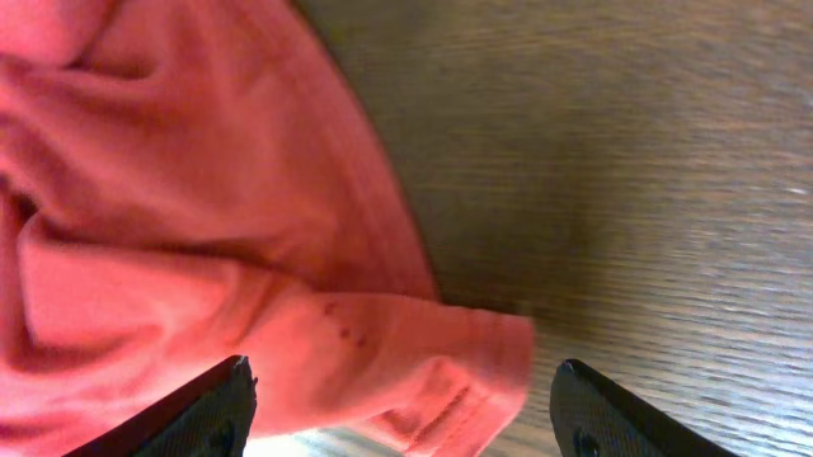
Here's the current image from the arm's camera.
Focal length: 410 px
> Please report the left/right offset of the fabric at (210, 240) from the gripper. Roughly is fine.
76 mm left
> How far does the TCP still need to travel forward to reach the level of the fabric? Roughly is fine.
around 72 mm
